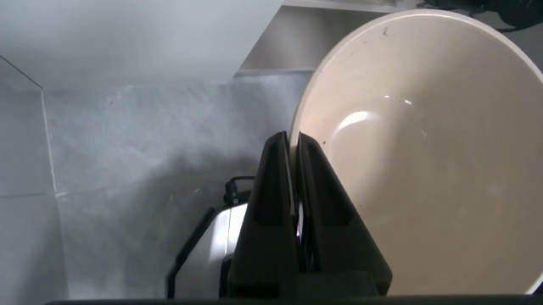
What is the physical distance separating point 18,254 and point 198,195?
386mm

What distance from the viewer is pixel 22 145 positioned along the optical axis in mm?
520

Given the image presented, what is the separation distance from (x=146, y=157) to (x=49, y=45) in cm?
35.4

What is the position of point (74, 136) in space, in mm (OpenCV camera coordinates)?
(-472, -48, 659)

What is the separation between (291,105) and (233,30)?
465 mm

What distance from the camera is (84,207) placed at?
658 millimetres

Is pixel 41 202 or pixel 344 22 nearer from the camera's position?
pixel 41 202

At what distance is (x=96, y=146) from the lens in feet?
2.218

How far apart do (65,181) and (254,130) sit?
19.61 inches

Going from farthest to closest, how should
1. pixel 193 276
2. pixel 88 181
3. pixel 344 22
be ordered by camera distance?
pixel 344 22
pixel 88 181
pixel 193 276

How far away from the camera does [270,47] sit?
767 millimetres

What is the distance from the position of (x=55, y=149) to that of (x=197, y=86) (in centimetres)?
37.8

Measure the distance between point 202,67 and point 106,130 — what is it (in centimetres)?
30.2

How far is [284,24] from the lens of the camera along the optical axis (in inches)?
31.12

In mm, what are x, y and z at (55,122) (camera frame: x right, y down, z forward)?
(-507, -82, 645)

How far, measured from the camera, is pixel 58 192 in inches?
25.17

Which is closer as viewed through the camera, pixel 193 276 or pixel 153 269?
pixel 193 276

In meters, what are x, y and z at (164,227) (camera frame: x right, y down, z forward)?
(-0.281, 0.187, 0.727)

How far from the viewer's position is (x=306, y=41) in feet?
2.675

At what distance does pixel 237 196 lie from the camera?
0.585 m

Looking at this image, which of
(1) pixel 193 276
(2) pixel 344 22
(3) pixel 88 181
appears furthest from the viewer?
(2) pixel 344 22

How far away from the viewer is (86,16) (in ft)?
1.175
